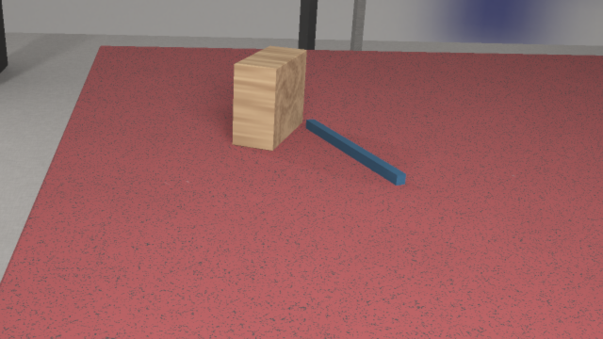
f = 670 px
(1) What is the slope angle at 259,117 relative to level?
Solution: approx. 90 deg
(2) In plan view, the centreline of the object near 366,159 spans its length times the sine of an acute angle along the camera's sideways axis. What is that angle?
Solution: approx. 28 deg
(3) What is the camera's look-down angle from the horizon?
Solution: approx. 21 deg
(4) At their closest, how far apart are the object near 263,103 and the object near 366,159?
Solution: approx. 7 millimeters
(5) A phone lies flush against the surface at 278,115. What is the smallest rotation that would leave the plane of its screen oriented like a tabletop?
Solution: approx. 90 deg
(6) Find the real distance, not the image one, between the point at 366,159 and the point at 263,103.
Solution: approx. 97 millimeters
